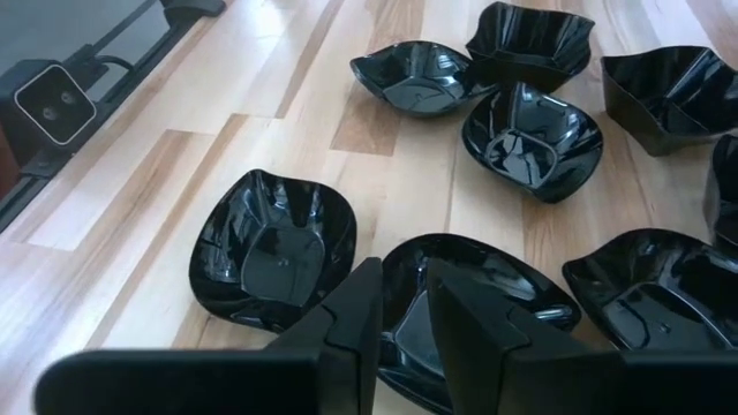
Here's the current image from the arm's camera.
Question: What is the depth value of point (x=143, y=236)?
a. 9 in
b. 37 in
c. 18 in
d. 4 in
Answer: a

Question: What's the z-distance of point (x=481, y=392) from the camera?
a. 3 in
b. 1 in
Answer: a

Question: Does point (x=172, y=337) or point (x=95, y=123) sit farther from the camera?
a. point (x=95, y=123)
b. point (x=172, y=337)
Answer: a

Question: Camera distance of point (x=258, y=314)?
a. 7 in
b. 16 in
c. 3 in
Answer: a

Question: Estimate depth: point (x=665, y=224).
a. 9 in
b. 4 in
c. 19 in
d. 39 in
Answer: a

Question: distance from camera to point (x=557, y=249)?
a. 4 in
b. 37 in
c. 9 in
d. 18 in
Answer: c

